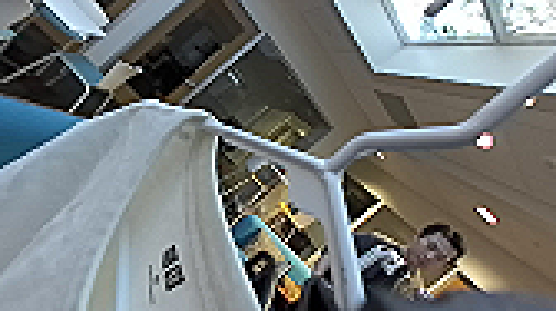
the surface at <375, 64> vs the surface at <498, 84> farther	the surface at <375, 64>
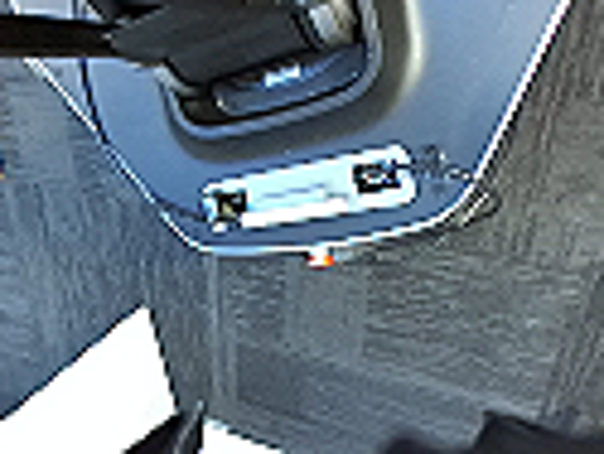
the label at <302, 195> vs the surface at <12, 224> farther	the surface at <12, 224>
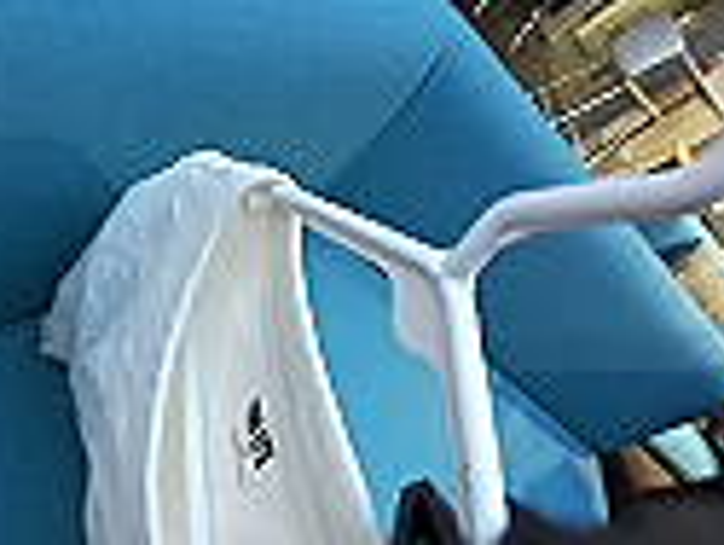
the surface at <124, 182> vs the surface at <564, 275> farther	the surface at <564, 275>
